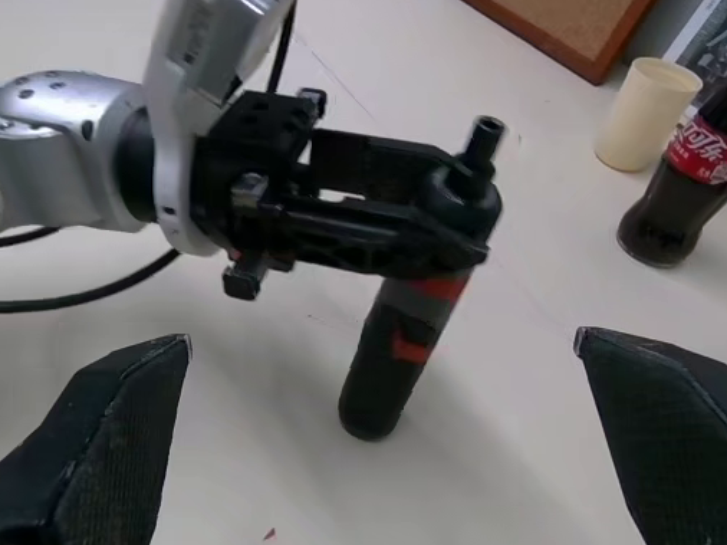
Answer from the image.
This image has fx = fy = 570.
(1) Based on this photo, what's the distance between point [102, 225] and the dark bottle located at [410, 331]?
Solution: 13.5 cm
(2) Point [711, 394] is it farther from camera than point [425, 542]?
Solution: No
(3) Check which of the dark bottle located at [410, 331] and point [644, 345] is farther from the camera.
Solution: The dark bottle located at [410, 331]
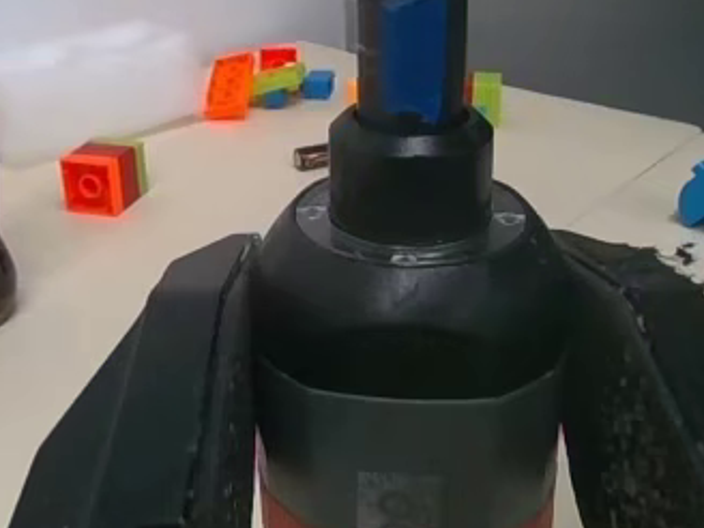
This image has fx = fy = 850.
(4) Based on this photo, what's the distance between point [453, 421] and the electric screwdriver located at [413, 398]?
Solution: 0.5 cm
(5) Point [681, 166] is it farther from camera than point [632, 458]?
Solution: Yes
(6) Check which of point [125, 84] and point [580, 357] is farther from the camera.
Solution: Point [125, 84]
